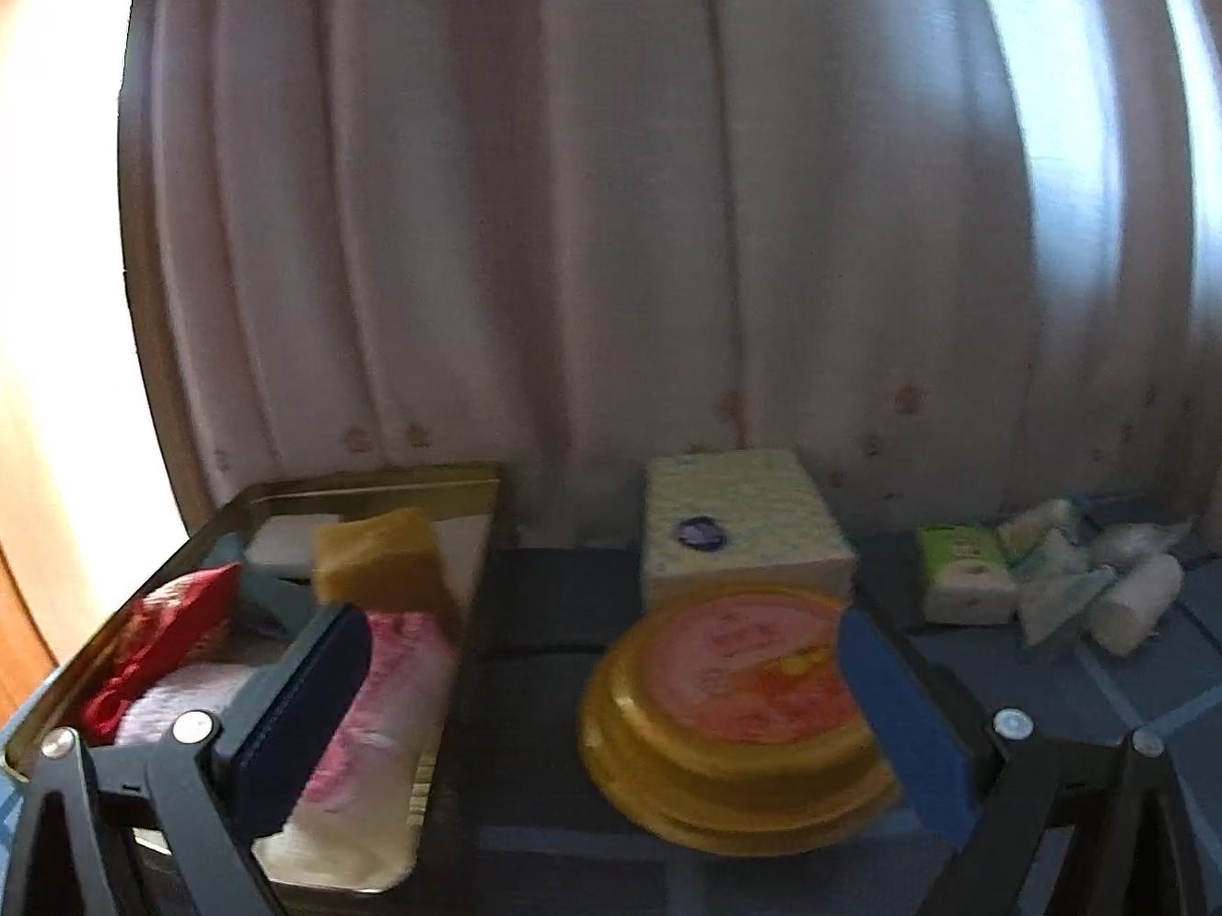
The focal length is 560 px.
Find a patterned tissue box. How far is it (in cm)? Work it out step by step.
Pixel: (743, 526)
Endpoints: (642, 532), (838, 523)
Apparent size = sqrt((838 - 642)^2 + (532 - 523)^2) = 196 px
Physical size: about 9.2 cm
Depth = focal length * physical size / apparent size = 560 * 9.2 / 196 = 26.3 cm
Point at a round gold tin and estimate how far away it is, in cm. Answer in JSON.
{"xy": [739, 724], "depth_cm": 14.3}
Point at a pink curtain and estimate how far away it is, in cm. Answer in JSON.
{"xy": [619, 185], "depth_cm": 26.4}
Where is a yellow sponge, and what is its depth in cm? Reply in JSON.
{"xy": [384, 558], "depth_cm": 21.7}
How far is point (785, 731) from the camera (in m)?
0.137
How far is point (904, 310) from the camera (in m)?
0.279
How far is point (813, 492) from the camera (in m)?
0.277
